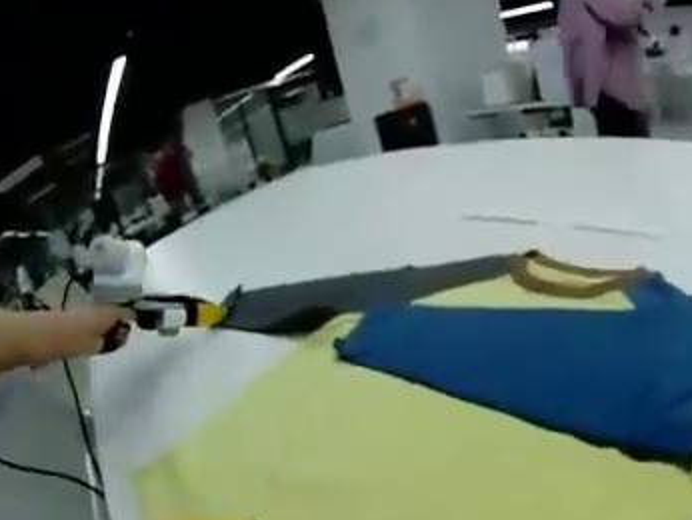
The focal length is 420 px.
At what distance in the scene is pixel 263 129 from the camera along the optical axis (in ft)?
17.916

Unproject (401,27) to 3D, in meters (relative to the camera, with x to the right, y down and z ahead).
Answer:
(0.277, -1.736, 2.803)

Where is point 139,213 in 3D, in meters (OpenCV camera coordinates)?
(-2.601, -0.665, 4.820)

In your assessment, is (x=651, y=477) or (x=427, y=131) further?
(x=427, y=131)

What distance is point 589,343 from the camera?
0.829ft

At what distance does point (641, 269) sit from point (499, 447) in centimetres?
22.6

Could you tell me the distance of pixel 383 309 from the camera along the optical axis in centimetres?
40.5

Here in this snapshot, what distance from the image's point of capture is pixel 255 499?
9.69 inches

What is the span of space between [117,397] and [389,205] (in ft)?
1.903

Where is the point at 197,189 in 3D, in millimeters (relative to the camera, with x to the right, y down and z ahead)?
(-1939, -943, 5177)

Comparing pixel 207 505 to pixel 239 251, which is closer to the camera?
pixel 207 505

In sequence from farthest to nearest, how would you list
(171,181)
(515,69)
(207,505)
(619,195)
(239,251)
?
1. (171,181)
2. (515,69)
3. (239,251)
4. (619,195)
5. (207,505)

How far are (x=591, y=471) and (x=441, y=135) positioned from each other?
2.998 m

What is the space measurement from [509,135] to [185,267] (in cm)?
289.2

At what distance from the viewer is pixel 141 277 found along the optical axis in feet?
1.534

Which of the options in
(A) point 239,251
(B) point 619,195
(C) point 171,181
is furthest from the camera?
(C) point 171,181

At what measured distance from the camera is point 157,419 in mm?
394

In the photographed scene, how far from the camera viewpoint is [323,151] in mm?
2082

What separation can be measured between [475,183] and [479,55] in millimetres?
2800

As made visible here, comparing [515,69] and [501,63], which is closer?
[515,69]

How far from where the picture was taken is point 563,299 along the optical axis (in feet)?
1.039

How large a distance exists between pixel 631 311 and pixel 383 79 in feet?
10.428

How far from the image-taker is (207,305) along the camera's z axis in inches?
21.18
